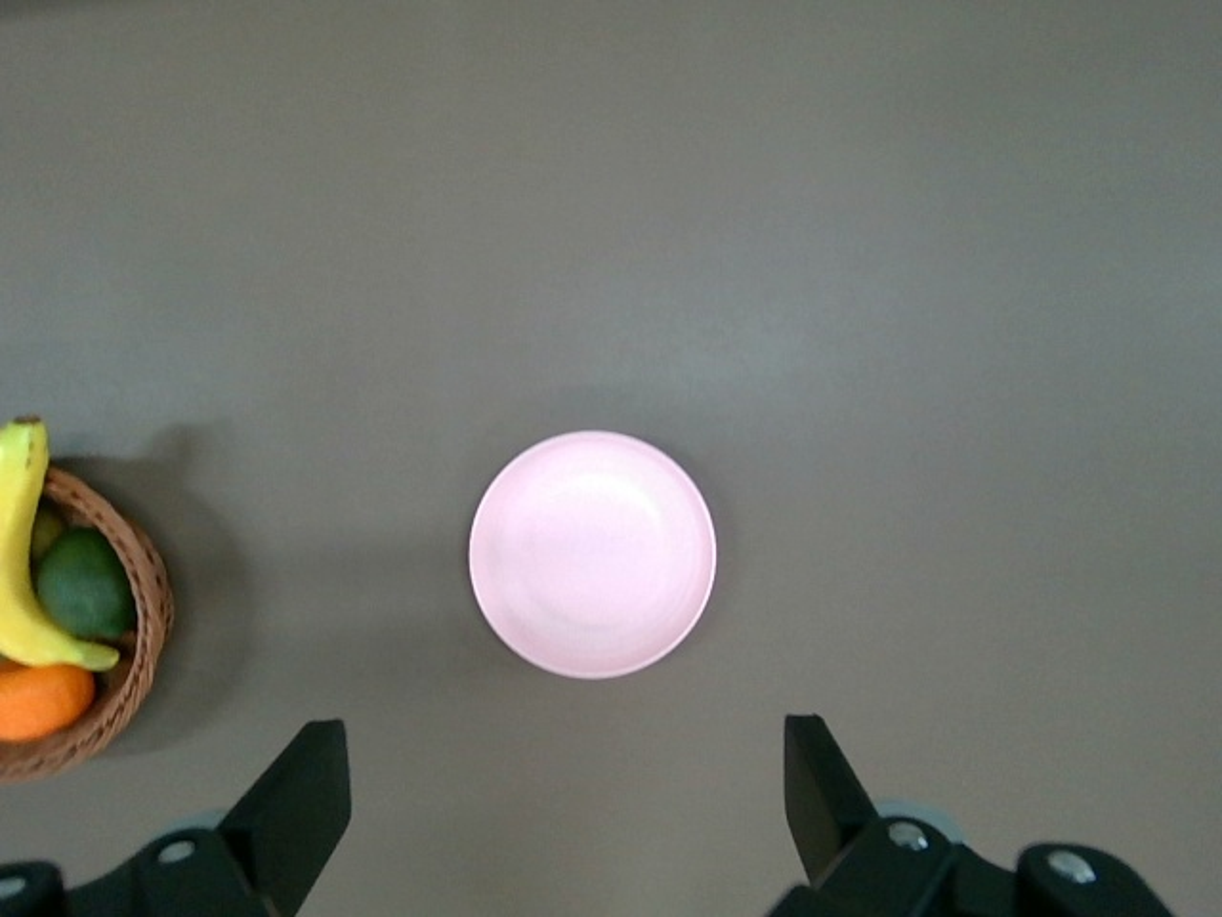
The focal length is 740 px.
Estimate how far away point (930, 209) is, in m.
0.604
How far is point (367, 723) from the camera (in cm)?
61.8
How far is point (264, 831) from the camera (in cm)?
11.4
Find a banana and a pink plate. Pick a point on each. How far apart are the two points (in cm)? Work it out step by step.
Banana: at (20, 556), depth: about 52.4 cm
Pink plate: at (590, 554), depth: about 60.5 cm
Difference in the image plane: about 40.6 cm
Depth difference = 60.5 - 52.4 = 8.1 cm
Distance = sqrt(difference in the image plane^2 + depth difference^2) = sqrt(40.6^2 + 8.1^2) = 41.4 cm
